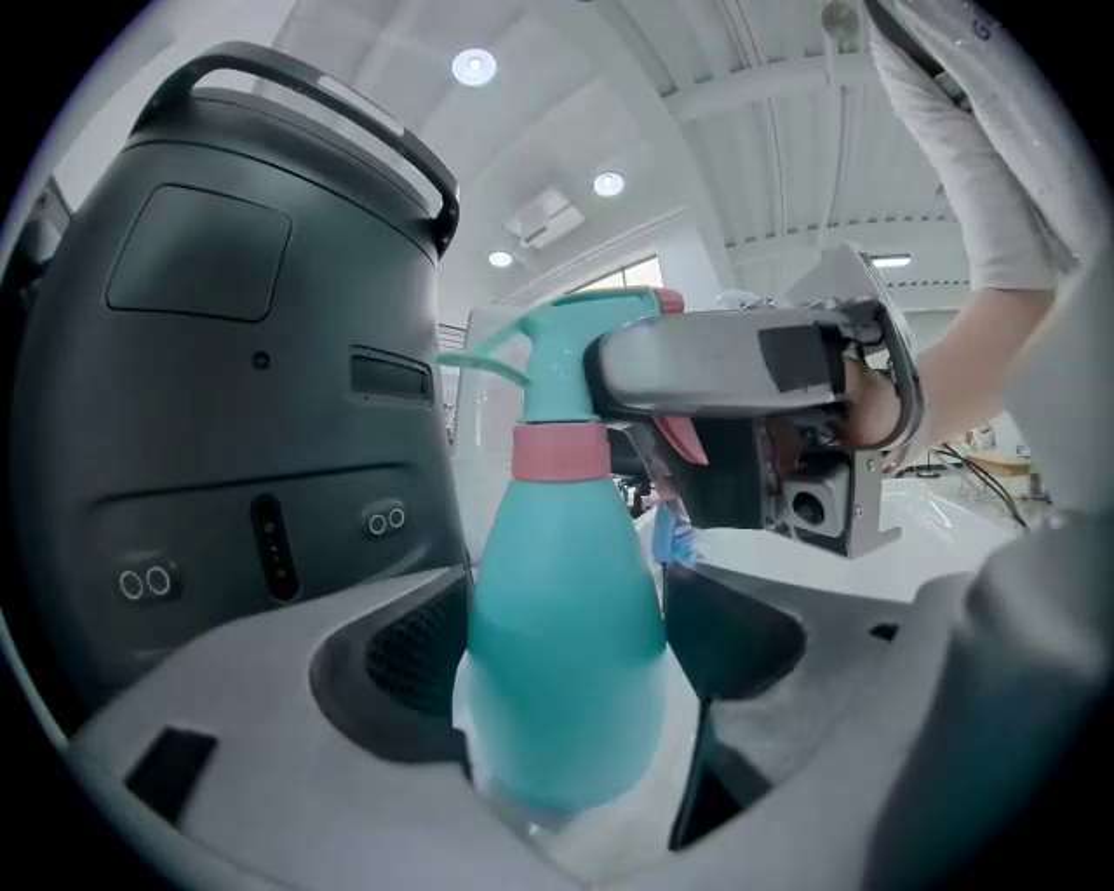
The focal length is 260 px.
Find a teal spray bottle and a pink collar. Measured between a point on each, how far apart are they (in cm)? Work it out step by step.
Teal spray bottle: at (566, 644), depth ≈ 6.0 cm
Pink collar: at (563, 451), depth ≈ 7.0 cm
Gap in the image plane ≈ 5.2 cm
Depth gap = 7.0 - 6.0 = 1.0 cm
Straight-line distance = sqrt(gap in the image plane^2 + depth gap^2) = sqrt(5.2^2 + 1.0^2) = 5.3 cm
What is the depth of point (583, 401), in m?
0.071
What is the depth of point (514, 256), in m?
5.191
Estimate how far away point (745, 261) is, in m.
2.239
